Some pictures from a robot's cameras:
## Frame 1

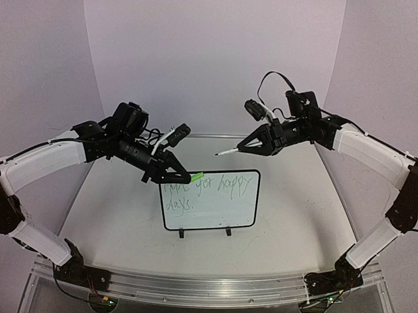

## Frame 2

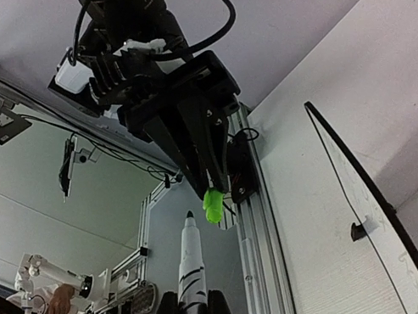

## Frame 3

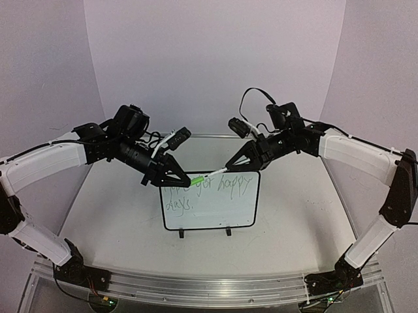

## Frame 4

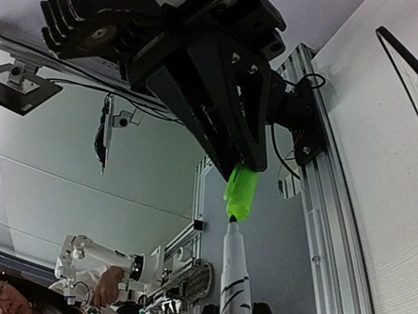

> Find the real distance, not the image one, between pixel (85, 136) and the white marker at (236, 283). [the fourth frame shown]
150.7 centimeters.
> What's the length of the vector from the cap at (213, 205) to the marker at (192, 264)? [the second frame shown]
10.3 centimeters.
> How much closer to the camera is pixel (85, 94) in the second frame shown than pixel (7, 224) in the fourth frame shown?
186.8 centimeters.
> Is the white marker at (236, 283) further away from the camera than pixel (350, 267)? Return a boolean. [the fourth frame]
False
